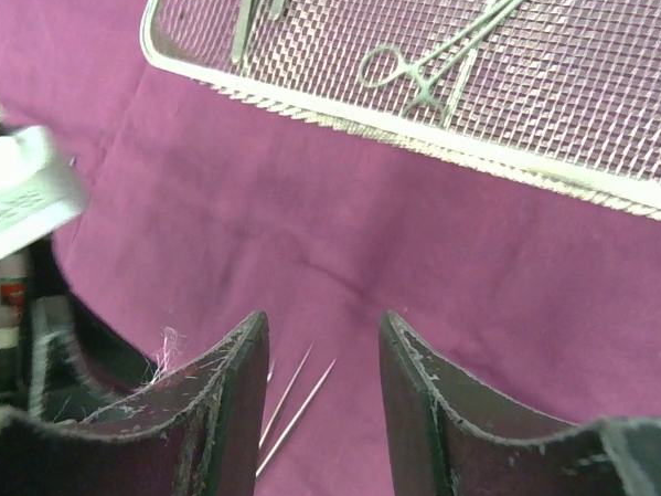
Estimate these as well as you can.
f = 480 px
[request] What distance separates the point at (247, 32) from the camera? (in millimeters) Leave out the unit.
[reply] 334
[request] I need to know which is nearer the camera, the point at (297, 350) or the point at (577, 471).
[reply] point at (577, 471)
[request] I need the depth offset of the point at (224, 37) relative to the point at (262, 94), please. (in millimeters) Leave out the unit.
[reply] 84
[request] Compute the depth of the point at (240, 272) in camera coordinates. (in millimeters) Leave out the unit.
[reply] 324
